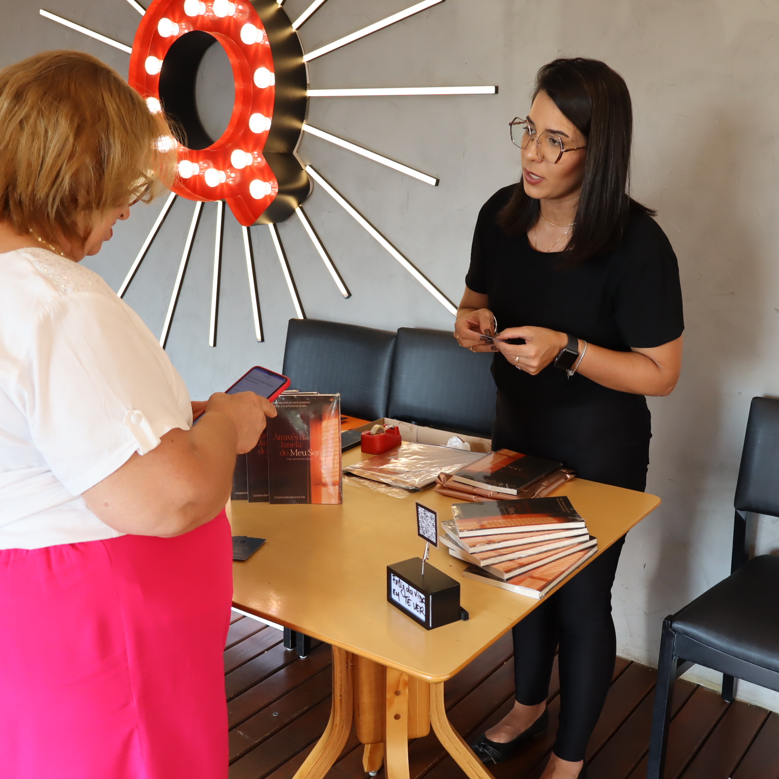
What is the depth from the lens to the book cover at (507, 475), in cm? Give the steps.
Edges: (453, 479), (561, 464)
Real size across the view: about 23.6 cm
Apparent size = sqrt((561 - 453)^2 + (479 - 464)^2) = 109 px
Focal length: about 830 px
Depth = focal length * real size / apparent size = 830 * 23.6 / 109 = 179.7 cm
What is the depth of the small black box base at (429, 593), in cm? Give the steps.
Edges: (388, 565), (461, 619)
Real size across the view: about 14.2 cm
Apparent size = sqrt((461 - 388)^2 + (619 - 565)^2) = 91 px
Depth = focal length * real size / apparent size = 830 * 14.2 / 91 = 129.5 cm
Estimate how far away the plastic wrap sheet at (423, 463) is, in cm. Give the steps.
Edges: (344, 471), (485, 454)
Real size across the view: about 33.0 cm
Apparent size = sqrt((485 - 344)^2 + (471 - 454)^2) = 142 px
Depth = focal length * real size / apparent size = 830 * 33.0 / 142 = 192.9 cm
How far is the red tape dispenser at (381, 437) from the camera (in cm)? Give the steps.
Edges: (361, 439), (401, 439)
Real size across the view: about 9.8 cm
Apparent size = 401 - 361 = 40 px
Depth = focal length * real size / apparent size = 830 * 9.8 / 40 = 203.4 cm
